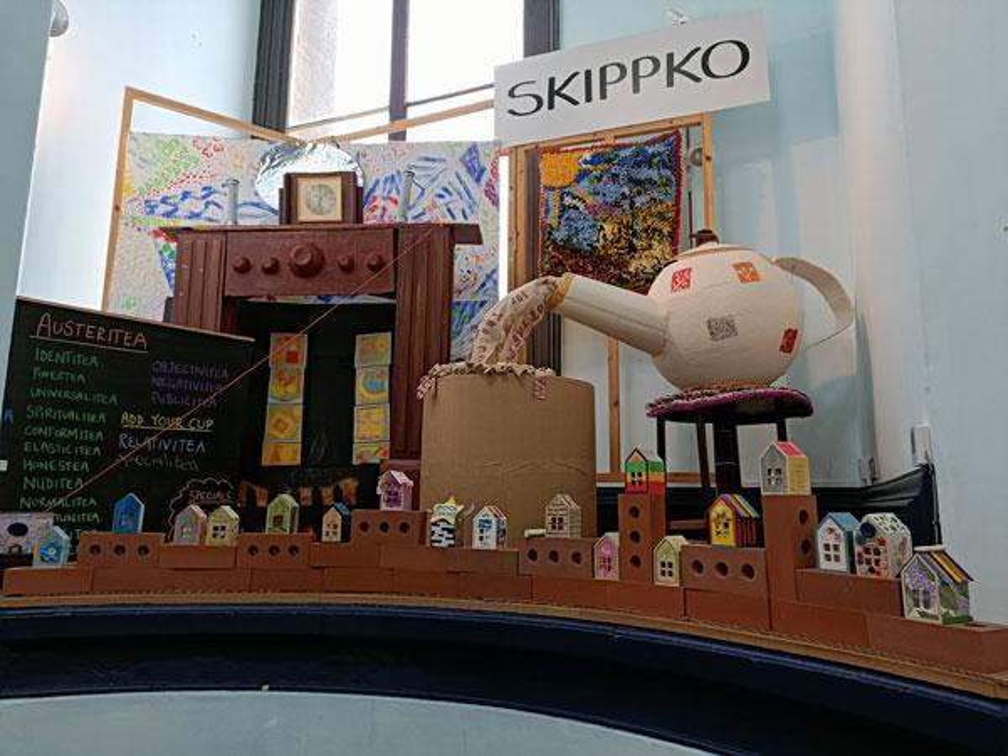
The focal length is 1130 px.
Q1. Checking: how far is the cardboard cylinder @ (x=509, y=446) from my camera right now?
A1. 2.40 metres

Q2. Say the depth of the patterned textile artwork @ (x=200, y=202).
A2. 4.02 metres

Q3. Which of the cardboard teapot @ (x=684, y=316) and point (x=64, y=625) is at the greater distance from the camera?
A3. the cardboard teapot @ (x=684, y=316)

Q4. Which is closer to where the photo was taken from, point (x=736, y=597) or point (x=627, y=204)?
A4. point (x=736, y=597)

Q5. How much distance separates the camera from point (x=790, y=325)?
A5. 2.80 metres

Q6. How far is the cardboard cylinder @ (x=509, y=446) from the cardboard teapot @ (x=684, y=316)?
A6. 0.67 metres

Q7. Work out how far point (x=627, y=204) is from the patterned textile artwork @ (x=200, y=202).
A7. 1.52 metres

